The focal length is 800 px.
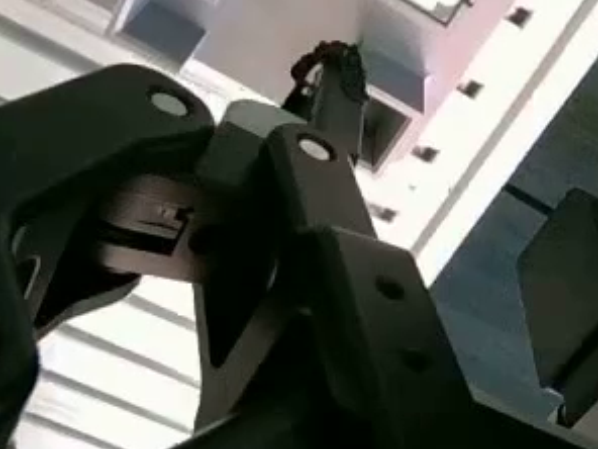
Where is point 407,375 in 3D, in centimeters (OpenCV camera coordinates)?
(1.1, 1.5, 7.9)

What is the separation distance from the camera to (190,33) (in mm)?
284

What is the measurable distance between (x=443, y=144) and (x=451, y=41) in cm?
4.9

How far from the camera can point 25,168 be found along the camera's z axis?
0.091 m

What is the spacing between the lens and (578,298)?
13.6 centimetres

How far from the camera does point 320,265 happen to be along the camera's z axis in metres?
0.092

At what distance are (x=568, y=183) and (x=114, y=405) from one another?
99.7 centimetres

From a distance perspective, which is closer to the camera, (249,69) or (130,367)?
(249,69)

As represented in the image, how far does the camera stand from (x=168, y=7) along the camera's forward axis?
0.937 ft

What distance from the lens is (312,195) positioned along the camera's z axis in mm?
107

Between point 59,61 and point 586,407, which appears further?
point 59,61

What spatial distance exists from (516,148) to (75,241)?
23.4 cm

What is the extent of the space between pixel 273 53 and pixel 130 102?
19.2 cm

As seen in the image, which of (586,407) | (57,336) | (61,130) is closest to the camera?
(61,130)

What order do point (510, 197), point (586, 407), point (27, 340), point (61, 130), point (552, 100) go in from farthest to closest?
point (510, 197), point (552, 100), point (586, 407), point (61, 130), point (27, 340)

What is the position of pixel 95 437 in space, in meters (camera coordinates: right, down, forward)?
(-0.103, 0.110, 0.430)

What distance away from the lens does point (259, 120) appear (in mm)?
127

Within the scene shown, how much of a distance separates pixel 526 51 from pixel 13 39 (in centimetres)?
18.9

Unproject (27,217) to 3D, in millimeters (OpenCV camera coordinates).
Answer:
(-28, -1, 88)

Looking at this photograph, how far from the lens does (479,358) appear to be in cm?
148.5

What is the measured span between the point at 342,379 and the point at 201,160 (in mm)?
44

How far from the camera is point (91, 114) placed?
10.4 centimetres

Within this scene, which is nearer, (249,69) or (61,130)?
(61,130)
